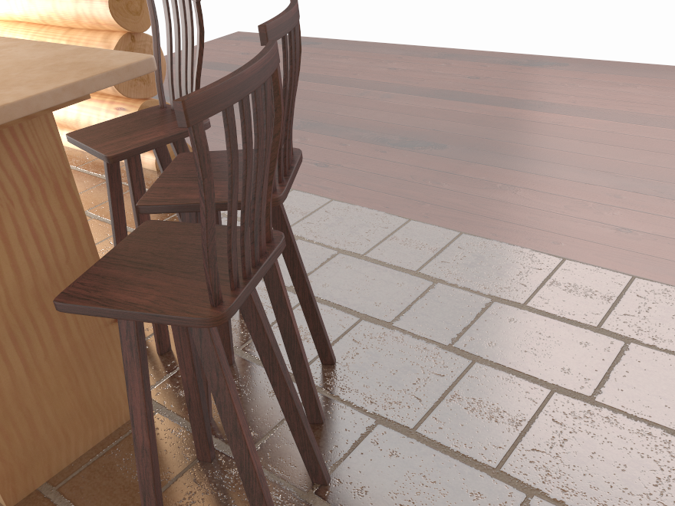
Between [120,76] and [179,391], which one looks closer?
[120,76]

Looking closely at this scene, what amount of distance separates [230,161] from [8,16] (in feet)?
13.8

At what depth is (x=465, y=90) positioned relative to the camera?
521cm

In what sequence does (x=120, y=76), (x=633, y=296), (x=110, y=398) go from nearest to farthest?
(x=120, y=76)
(x=110, y=398)
(x=633, y=296)

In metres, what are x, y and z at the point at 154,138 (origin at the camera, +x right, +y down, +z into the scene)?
(-0.65, -0.41, 2.40)

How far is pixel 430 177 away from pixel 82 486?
2.49m

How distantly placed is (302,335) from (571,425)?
3.53 feet

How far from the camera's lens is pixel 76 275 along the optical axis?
2110 mm

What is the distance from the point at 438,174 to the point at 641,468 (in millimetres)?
2241

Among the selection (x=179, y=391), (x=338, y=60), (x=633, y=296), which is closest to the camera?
(x=179, y=391)

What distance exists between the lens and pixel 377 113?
16.3 feet

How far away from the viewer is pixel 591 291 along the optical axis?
2.78 metres

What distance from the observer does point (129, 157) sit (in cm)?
233

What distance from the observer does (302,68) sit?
20.6 ft

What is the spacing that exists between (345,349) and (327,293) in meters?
0.41

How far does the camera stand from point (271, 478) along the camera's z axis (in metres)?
2.12

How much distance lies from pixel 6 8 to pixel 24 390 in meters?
3.49

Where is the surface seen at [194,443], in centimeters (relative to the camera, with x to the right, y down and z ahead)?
(-45, 60, 217)

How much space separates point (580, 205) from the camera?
343cm

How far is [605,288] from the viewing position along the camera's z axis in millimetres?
2790

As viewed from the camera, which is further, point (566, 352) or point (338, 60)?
point (338, 60)

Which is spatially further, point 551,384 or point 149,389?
point 551,384

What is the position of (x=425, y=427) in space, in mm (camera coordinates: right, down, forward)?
(288, 571, 2234)
